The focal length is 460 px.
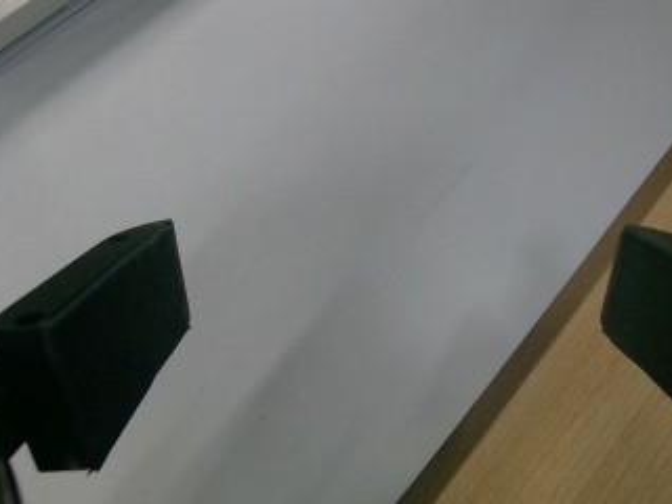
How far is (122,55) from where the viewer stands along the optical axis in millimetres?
206

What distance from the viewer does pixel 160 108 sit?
0.607ft

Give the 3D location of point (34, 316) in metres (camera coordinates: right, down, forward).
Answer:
(-0.042, 0.009, 0.066)

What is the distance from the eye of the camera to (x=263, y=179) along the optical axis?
0.519 feet

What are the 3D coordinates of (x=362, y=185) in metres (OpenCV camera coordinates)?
(0.009, -0.022, 0.149)

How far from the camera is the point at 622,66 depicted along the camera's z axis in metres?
0.15

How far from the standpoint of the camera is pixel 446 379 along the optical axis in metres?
0.12

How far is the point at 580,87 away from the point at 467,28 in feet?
0.16

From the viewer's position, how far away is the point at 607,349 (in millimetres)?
126

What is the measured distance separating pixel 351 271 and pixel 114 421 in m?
0.07

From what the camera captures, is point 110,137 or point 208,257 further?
point 110,137

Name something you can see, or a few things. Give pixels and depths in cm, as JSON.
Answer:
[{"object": "smooth worktop", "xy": [360, 158], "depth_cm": 15.4}]

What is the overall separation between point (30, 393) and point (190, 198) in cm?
10.2

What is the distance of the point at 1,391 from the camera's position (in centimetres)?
6.5

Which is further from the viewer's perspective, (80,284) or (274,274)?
(274,274)

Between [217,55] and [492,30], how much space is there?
112 millimetres

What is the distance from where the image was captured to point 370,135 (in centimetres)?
15.8

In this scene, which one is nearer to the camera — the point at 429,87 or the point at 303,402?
the point at 303,402
